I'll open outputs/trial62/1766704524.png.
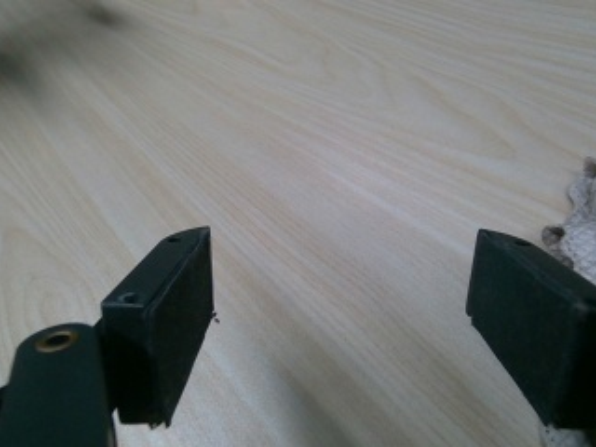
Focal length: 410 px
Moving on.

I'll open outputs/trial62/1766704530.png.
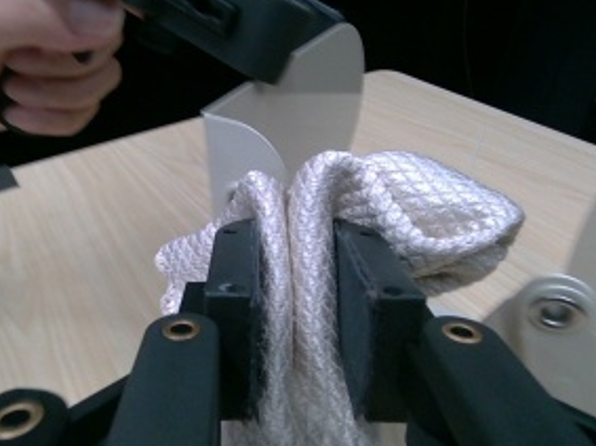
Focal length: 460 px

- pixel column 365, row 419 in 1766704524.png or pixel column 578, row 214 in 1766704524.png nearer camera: pixel column 365, row 419 in 1766704524.png
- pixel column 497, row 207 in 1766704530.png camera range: 93 millimetres
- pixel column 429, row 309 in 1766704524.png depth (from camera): 125 millimetres
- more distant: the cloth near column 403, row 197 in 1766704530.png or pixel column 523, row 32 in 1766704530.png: pixel column 523, row 32 in 1766704530.png
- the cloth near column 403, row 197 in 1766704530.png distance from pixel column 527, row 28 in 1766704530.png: 1624 millimetres
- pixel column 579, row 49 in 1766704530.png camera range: 1448 millimetres
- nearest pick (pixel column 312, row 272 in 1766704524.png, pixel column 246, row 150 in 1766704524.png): pixel column 312, row 272 in 1766704524.png
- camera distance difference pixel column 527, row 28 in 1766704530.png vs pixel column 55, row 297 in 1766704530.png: 1162 millimetres
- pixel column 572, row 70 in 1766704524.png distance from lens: 175 millimetres
